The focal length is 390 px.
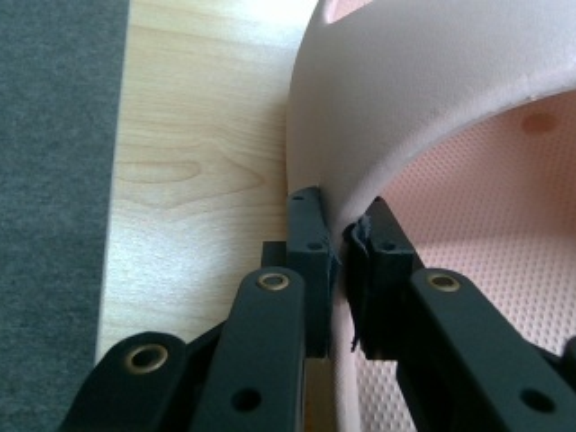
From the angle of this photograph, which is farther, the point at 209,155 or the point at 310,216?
the point at 209,155

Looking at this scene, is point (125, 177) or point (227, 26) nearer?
point (125, 177)

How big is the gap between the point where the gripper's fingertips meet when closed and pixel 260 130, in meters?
0.070

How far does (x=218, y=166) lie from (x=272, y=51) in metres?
0.067

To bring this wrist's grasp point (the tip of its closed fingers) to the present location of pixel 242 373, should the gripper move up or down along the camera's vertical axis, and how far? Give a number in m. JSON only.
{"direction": "down", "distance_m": 0.020}

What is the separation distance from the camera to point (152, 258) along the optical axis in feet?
0.439

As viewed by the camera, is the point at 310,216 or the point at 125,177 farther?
the point at 125,177

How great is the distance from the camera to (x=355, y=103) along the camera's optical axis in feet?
0.304

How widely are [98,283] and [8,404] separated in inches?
8.78

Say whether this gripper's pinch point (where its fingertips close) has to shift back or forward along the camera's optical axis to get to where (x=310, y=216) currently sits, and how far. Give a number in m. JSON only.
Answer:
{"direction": "back", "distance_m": 0.020}

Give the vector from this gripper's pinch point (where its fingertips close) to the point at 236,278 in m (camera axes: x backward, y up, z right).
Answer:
(-0.031, -0.020, -0.030)

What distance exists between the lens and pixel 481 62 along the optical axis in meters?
0.078

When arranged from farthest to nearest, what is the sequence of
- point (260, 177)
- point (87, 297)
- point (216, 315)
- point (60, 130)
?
point (60, 130), point (87, 297), point (260, 177), point (216, 315)

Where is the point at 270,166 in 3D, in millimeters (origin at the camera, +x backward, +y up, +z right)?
(-162, 20, -7)

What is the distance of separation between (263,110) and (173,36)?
49 millimetres

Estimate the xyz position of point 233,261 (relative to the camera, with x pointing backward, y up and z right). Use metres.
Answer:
(-0.143, -0.017, -0.020)

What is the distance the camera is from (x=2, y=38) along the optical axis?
80.6 cm

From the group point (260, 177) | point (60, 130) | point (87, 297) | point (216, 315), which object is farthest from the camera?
point (60, 130)

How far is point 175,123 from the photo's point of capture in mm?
153

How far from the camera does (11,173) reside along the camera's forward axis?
0.729 metres

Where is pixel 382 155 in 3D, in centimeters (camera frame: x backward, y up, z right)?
(-8.4, 1.3, 2.0)

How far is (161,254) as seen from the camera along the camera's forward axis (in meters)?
0.135

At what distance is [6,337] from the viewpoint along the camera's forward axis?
64.9 centimetres

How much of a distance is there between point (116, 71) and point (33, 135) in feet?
0.742

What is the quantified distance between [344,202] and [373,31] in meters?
0.043

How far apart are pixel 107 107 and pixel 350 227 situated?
874mm

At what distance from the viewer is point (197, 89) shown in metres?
0.161
